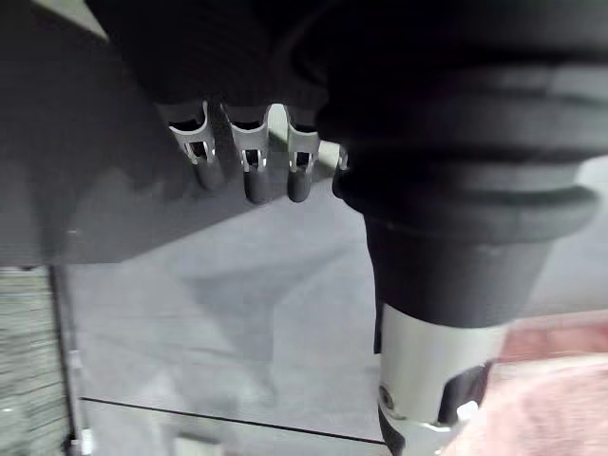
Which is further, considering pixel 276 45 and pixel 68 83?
pixel 68 83

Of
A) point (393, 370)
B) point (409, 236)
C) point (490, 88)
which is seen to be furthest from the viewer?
point (393, 370)

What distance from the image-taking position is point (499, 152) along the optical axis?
0.048 m

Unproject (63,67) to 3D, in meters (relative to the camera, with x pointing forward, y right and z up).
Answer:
(0.072, -0.063, 0.043)

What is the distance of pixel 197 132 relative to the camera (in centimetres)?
12.2

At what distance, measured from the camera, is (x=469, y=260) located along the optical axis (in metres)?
0.061

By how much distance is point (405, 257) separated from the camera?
68 millimetres

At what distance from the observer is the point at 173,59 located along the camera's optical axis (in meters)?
0.063

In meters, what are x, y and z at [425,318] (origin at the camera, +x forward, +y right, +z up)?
(0.073, 0.029, -0.021)

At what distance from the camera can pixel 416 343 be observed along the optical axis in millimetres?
79

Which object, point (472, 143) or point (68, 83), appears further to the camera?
point (68, 83)

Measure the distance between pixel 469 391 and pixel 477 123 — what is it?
0.080m

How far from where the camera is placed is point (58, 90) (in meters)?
0.079

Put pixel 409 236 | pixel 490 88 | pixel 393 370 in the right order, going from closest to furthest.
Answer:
pixel 490 88
pixel 409 236
pixel 393 370

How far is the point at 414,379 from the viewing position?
0.088 meters

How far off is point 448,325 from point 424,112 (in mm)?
52

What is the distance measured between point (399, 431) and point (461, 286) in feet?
0.250

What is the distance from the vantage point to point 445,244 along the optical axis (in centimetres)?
6.0

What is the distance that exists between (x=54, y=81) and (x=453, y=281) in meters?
0.114

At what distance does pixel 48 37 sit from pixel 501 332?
131 mm

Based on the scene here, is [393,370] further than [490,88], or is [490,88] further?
[393,370]

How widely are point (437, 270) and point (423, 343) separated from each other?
0.080ft

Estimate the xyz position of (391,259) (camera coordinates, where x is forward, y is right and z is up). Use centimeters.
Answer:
(7.1, 2.0, -0.6)
